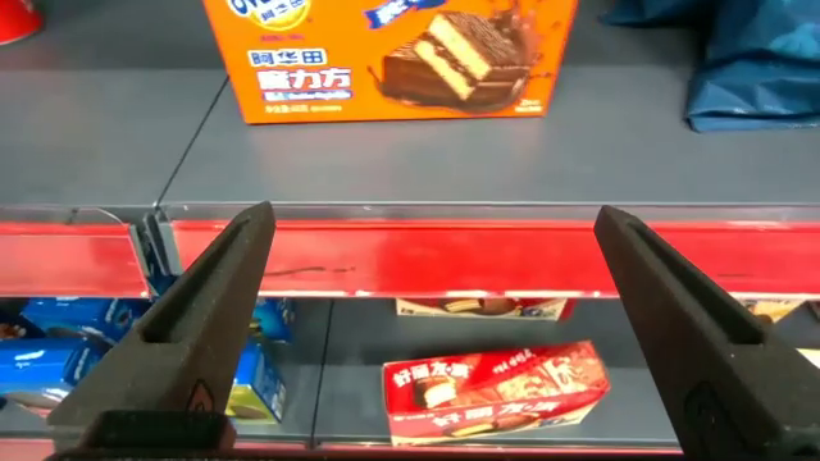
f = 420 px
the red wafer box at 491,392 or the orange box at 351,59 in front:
the orange box
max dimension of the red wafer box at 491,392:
23.8 cm
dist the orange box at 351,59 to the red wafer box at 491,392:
36.4 cm
